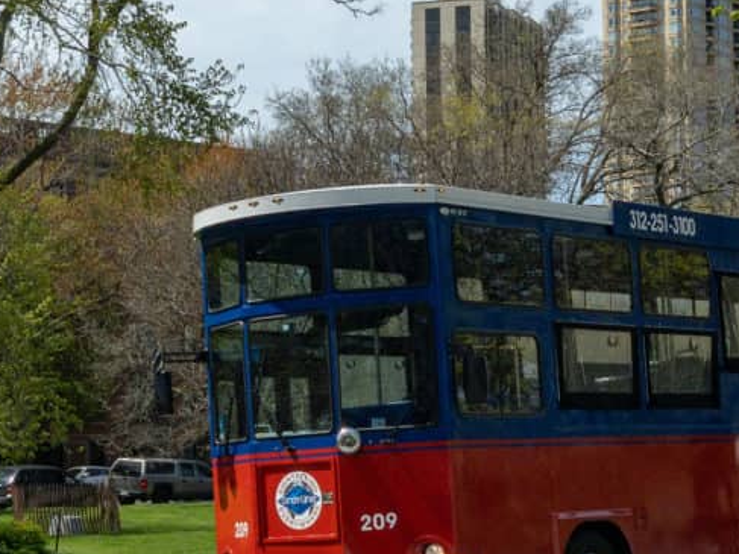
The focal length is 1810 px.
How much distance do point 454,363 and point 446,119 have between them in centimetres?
3179

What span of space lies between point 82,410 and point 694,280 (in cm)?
5940

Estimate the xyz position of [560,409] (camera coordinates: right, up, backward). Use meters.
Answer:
(1.76, -1.22, -16.69)

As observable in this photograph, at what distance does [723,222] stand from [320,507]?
5722 millimetres

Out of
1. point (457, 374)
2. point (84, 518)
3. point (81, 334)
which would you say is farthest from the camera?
point (81, 334)

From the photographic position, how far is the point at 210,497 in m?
71.9

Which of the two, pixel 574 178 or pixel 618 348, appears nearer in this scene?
pixel 618 348

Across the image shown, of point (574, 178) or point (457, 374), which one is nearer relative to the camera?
point (457, 374)

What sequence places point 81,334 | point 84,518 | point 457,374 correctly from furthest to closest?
1. point 81,334
2. point 84,518
3. point 457,374

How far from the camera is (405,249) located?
51.7ft

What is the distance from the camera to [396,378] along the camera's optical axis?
619 inches

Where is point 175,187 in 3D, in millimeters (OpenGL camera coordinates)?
(-3466, 1597, -32329)

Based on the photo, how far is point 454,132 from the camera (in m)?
45.8

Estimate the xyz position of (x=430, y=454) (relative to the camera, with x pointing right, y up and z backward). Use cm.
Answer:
(52, -152, -1553)

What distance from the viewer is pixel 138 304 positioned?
58134 millimetres

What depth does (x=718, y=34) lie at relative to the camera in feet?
198

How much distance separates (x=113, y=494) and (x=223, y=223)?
29.9 metres

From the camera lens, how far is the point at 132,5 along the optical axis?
1190 inches

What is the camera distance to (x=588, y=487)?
1682 cm

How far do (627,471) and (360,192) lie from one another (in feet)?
12.8

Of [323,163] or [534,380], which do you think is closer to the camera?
[534,380]

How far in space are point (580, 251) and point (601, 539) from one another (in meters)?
2.74

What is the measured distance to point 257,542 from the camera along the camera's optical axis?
1622 centimetres
